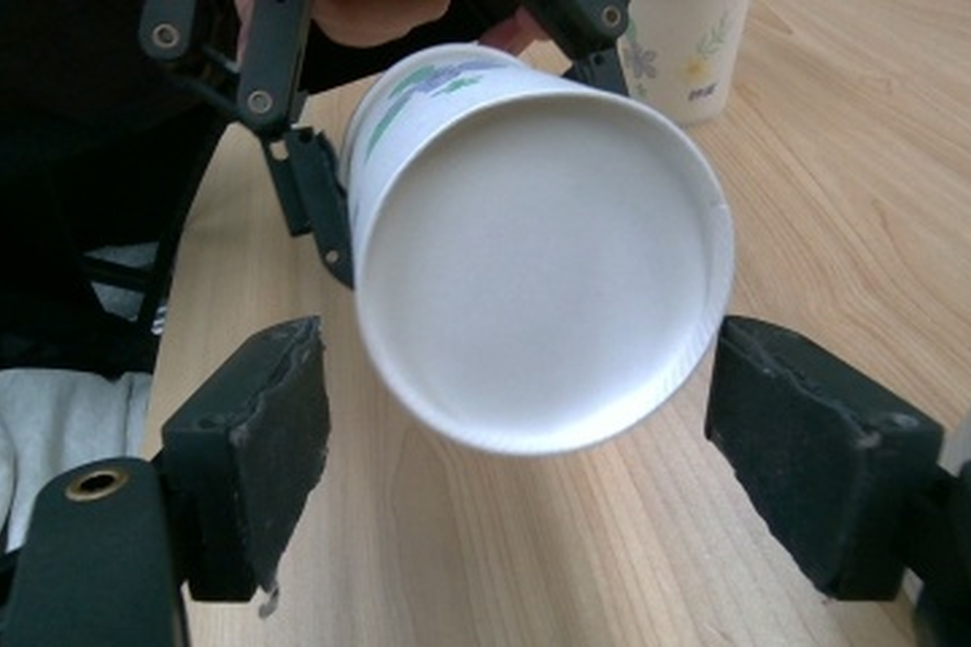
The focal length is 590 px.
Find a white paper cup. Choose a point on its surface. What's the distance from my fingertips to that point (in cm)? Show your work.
Where the fingertips would meet: pixel (517, 357), depth ≈ 11.2 cm
White paper cup: pixel (540, 214), depth ≈ 8.5 cm
Forward = object depth - fingertip depth = 8.5 - 11.2 = -2.7 cm
Right of the fingertips ≈ 0.1 cm
Down from the fingertips ≈ -2.2 cm
Total distance = sqrt(forward^2 + right^2 + down^2) = sqrt((-2.7)^2 + 0.1^2 + (-2.2)^2) = 3.5 cm
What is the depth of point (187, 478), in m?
0.07
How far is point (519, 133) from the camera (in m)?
0.08
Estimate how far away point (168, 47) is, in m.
0.13
